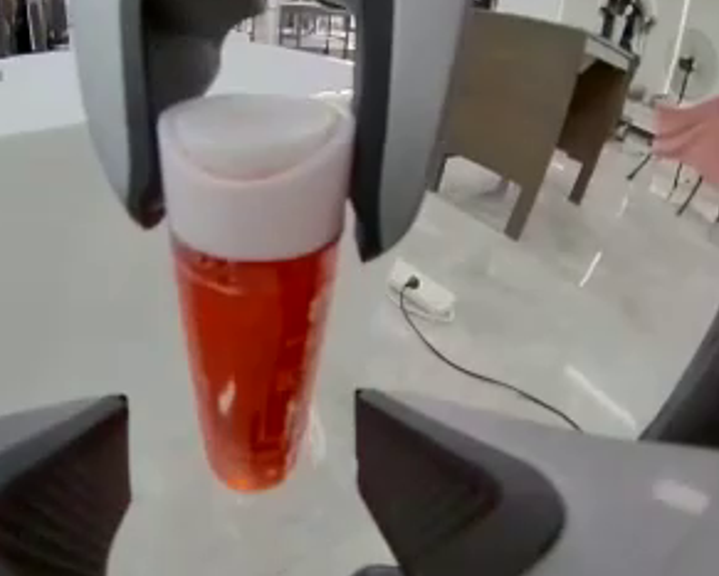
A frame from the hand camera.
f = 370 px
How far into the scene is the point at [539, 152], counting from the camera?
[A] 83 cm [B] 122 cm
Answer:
[B]
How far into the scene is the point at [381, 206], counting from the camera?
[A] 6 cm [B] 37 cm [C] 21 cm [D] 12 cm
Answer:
[D]
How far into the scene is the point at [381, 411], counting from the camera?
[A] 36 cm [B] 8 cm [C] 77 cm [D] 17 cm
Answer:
[B]
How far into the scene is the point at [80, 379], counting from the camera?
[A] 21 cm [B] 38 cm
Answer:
[B]
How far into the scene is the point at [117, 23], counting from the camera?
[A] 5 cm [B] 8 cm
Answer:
[B]
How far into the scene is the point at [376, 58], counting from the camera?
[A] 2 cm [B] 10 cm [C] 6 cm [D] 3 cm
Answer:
[B]
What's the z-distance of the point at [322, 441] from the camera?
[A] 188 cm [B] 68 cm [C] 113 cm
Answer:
[B]
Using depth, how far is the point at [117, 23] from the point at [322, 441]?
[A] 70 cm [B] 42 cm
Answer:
[A]
